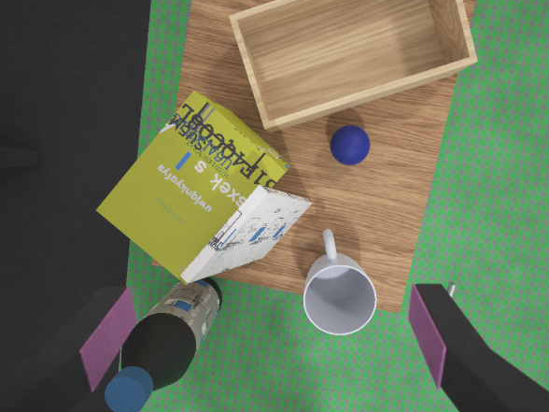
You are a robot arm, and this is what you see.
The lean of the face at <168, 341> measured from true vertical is 25 deg.
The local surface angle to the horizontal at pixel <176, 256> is 0 deg.
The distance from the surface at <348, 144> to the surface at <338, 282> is 6.5 inches.
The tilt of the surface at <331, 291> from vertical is 90 deg.
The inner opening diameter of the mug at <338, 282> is 2.8 inches.
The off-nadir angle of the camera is 9 deg.
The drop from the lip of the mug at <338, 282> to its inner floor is 2.7 inches.
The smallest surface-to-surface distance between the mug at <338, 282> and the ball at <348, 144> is 2.8 inches.
